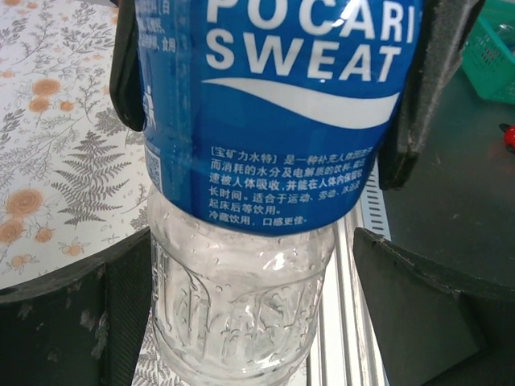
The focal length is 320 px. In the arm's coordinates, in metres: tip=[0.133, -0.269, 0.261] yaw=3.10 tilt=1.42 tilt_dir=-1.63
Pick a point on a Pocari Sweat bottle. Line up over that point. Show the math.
Pocari Sweat bottle: at (272, 96)
Going straight down, the gripper lands at: (228, 323)
Gap right in the picture ≈ -0.011 m, ignoring height (the point only appears right of the landing spot because of the viewpoint)
Gap up in the picture ≈ -0.022 m, ignoring height (the point only appears above the landing spot because of the viewpoint)
Picture right, in the arm's axes = (cos(yaw), sin(yaw)) = (cos(3.10), sin(3.10)) = (-0.999, 0.042)
Picture up, in the arm's axes = (-sin(yaw), cos(yaw)) = (-0.042, -0.999)
Move = gap right × picture right + gap up × picture up = -0.011 × (-0.999, 0.042) + (-0.022) × (-0.042, -0.999) = (0.012, 0.022) m
New position = tip + move = (0.133, -0.269) + (0.012, 0.022) = (0.145, -0.247) m
Distance to move = √(0.012² + 0.022²) = 0.025 m
Lined up before moving (within 0.02 m)? 0.025 ≥ 0.02, so no
